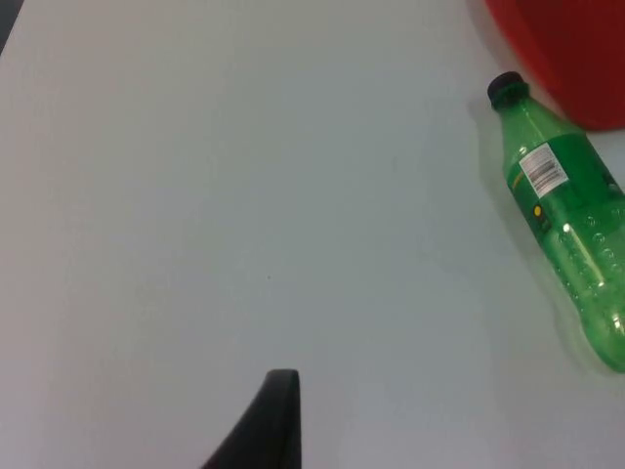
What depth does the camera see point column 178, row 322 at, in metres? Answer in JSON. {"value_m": 0.42}
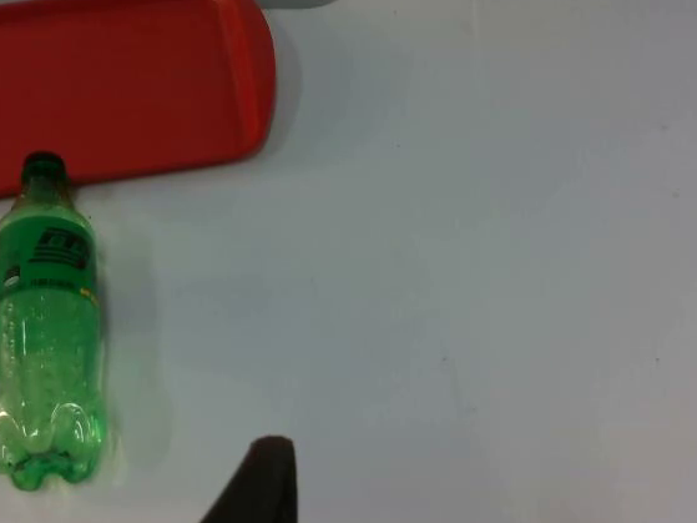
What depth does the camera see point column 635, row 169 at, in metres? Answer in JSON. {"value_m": 0.57}
